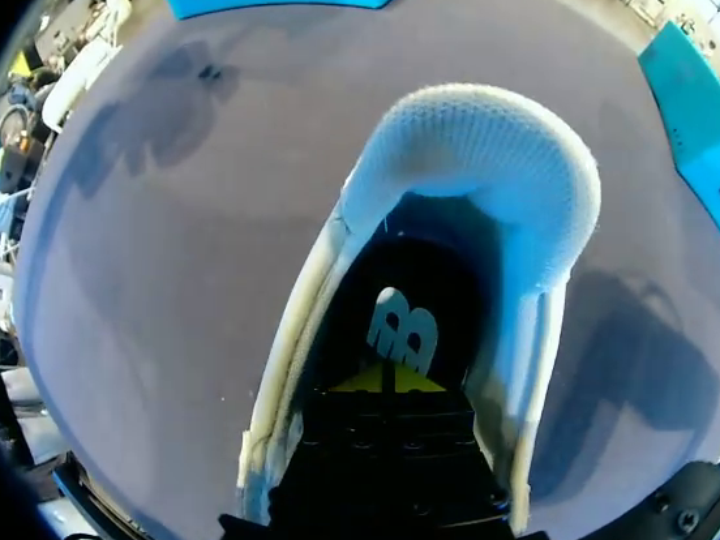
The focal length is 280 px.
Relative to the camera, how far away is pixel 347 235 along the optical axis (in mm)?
61

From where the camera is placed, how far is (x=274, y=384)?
2.51 inches

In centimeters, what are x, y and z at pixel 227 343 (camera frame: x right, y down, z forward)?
(-8.1, 4.4, 14.8)

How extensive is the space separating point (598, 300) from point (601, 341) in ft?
0.10

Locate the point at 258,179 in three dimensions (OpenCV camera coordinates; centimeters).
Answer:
(-6.6, -5.7, 16.2)

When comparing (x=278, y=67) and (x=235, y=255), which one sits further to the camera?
(x=278, y=67)

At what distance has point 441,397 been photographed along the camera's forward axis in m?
0.08

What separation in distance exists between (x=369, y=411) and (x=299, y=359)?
1.10 inches

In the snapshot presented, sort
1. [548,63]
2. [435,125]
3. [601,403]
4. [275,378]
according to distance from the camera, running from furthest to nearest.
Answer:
[548,63] → [601,403] → [275,378] → [435,125]

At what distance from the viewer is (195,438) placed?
139 mm

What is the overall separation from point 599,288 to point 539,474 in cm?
14.1

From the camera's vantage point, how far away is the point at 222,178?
0.540 ft

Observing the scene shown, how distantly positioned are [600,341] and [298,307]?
0.20 meters

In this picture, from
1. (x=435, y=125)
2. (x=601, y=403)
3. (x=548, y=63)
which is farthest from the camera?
(x=548, y=63)

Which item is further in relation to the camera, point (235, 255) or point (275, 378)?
point (235, 255)

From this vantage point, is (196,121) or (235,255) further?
(196,121)

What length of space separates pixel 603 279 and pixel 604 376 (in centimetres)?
7.3

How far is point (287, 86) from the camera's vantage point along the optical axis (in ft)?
0.57

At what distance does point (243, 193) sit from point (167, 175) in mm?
83

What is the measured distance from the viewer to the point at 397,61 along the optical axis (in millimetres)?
172

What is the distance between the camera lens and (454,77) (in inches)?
6.60

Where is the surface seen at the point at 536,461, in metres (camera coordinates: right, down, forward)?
(0.115, 0.133, 0.124)

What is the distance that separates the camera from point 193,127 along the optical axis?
0.17 meters
